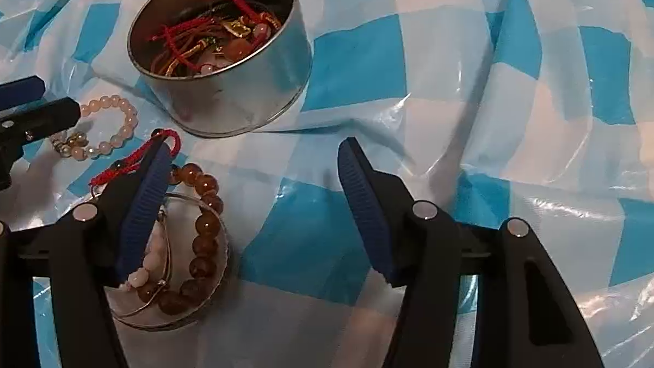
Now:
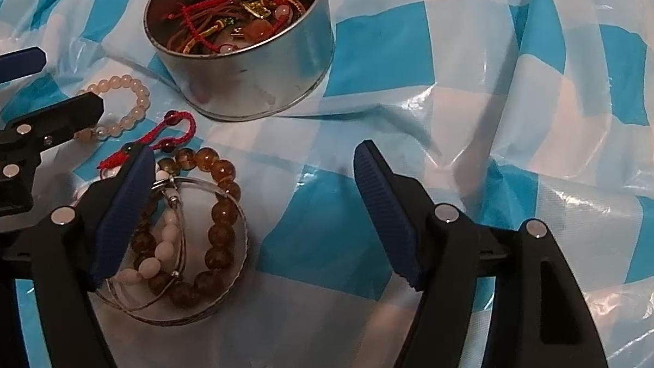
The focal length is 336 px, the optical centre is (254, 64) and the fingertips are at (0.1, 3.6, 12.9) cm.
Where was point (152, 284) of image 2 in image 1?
[141, 292]
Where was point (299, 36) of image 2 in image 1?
[274, 54]
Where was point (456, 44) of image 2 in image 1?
[431, 54]
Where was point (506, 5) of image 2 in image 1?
[483, 12]
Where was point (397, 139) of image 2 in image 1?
[371, 149]
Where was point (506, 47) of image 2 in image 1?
[482, 54]
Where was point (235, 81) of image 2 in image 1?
[215, 100]
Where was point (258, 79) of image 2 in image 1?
[237, 97]
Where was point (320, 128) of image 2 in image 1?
[298, 142]
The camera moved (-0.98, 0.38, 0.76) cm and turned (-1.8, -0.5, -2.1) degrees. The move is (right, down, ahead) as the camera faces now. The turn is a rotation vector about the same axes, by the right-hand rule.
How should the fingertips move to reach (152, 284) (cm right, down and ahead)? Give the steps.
Same point in image 1: (141, 292)
Lens distortion: too large to triangulate
Depth by eye: about 11.1 cm
Right of the camera: about -4.2 cm
Down from the camera: about 9.0 cm
From the fingertips = (right, down, depth) - fingertips = (-4.2, 9.0, 11.1) - (0.1, 3.6, 12.9) = (-4.3, 5.4, -1.8) cm
Between the fingers? no
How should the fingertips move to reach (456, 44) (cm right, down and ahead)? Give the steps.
Same point in image 1: (431, 54)
Lens distortion: too large to triangulate
Depth by eye: about 14.6 cm
Right of the camera: about 10.1 cm
Down from the camera: about -1.0 cm
From the fingertips = (right, down, depth) - fingertips = (10.1, -1.0, 14.6) - (0.1, 3.6, 12.9) = (10.0, -4.6, 1.7) cm
Between the fingers? no
